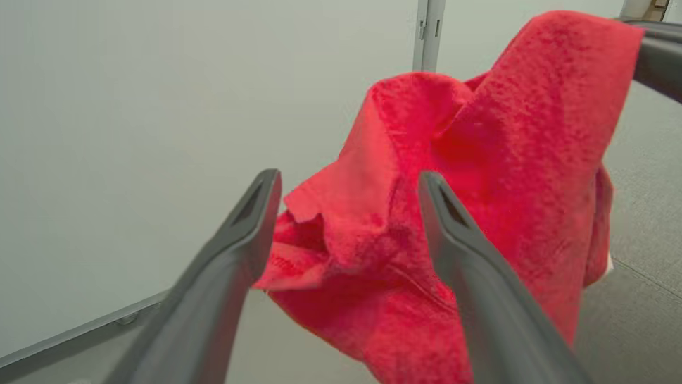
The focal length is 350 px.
Quick one: depth of the point at [654, 236]?
37.0 cm
the point at [10, 65] vs the point at [53, 293], which is further away
The point at [53, 293]
What's the straight distance from the point at [654, 236] over to the point at [10, 65]?
76.6 cm
Quick check: how far is the point at [249, 380] from the point at [640, 111]?
86.0 cm
So how far is the point at [298, 83] from the point at [53, 293]?
53.0 cm
